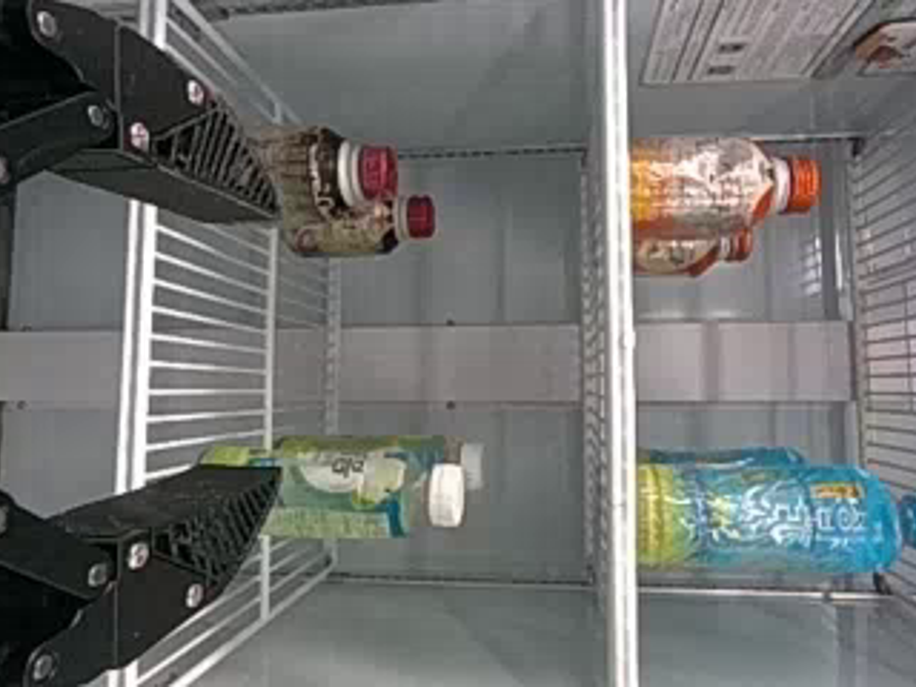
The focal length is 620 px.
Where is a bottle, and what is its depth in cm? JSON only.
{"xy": [808, 519], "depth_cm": 36.8}
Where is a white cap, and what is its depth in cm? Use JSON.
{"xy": [445, 485], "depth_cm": 40.2}
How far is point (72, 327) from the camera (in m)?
0.77
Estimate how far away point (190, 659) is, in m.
0.42
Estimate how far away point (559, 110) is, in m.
0.58
